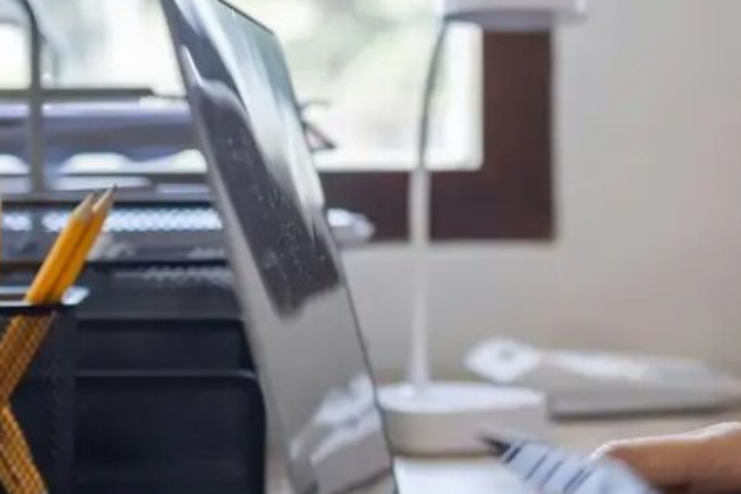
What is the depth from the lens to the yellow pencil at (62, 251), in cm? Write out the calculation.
Opposite edges: (102, 197), (39, 306)
Real span across the view ≈ 6.8 cm
Apparent span = √((102 − 39)² + (306 − 197)²) = 126 px
Focal length ≈ 1830 px
Depth = focal length × real span ÷ apparent span = 1830 × 6.8 ÷ 126 = 98.8 cm
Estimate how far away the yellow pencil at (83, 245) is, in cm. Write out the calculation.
Opposite edges: (111, 191), (56, 301)
Real span across the view ≈ 6.7 cm
Apparent span = √((111 − 56)² + (301 − 191)²) = 123 px
Depth = focal length × real span ÷ apparent span = 1830 × 6.7 ÷ 123 = 99.7 cm
